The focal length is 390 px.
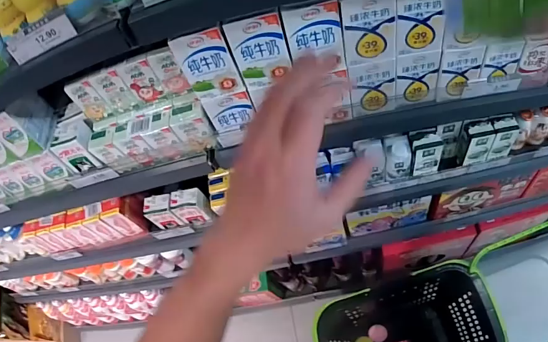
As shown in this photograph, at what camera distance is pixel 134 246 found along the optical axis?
91.4cm

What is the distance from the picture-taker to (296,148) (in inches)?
10.04

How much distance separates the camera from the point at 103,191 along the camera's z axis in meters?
0.730

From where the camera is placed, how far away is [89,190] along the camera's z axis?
701mm

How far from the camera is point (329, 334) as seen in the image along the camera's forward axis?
1.047m

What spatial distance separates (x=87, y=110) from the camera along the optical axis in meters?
0.532

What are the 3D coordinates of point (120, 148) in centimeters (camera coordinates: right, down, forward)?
(-23.3, -3.4, 54.5)

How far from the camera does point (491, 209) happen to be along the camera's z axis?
0.939m

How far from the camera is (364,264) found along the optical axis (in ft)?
3.715

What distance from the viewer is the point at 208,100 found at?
0.501 metres
